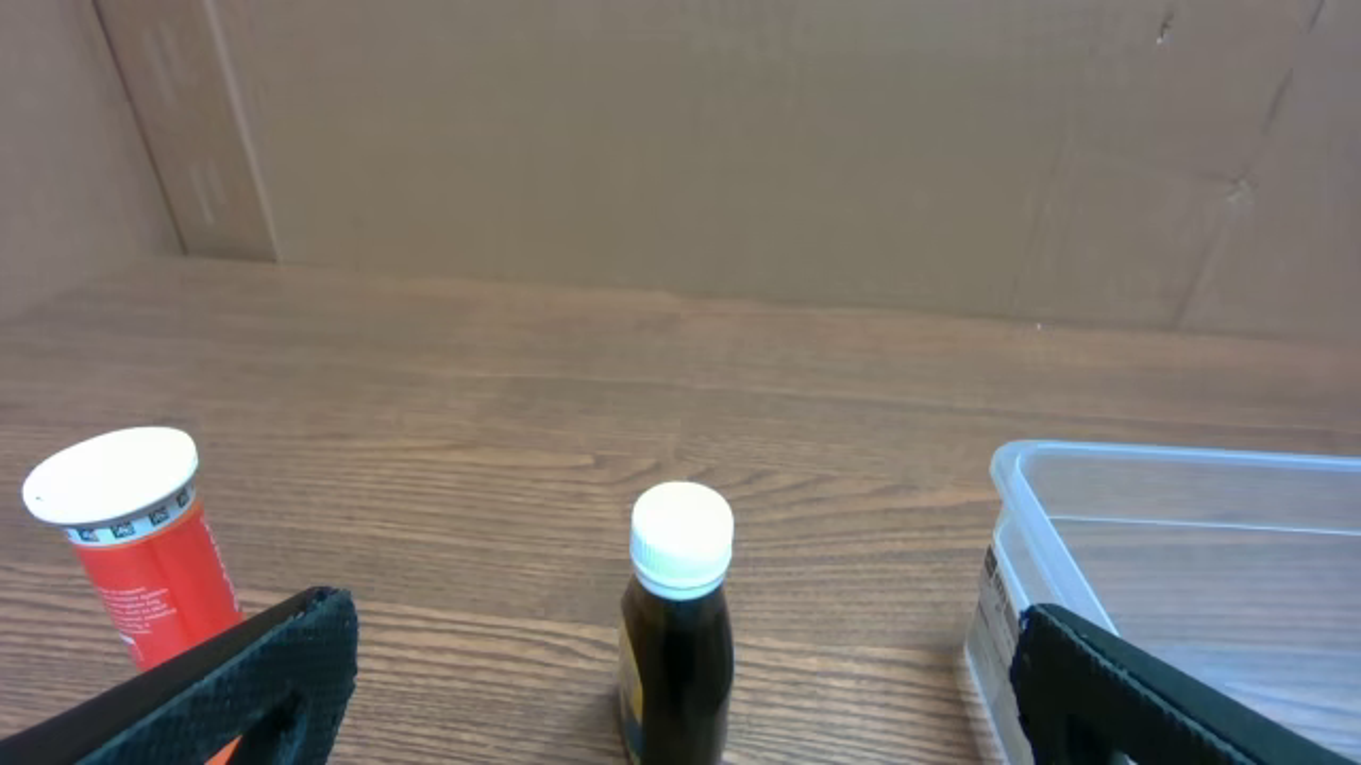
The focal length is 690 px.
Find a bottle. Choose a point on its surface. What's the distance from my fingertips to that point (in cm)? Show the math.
Where the fingertips would meet: at (677, 628), depth ≈ 9.5 cm
Bottle: at (673, 627), depth ≈ 19.5 cm
Forward = object depth - fingertip depth = 19.5 - 9.5 = 10.0 cm
Right of the fingertips ≈ -0.2 cm
Down from the fingertips ≈ 3.5 cm
Total distance = sqrt(forward^2 + right^2 + down^2) = sqrt(10.0^2 + (-0.2)^2 + 3.5^2) = 10.6 cm
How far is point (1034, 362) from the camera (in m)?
0.536
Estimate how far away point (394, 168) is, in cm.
57.9
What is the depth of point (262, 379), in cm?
46.5
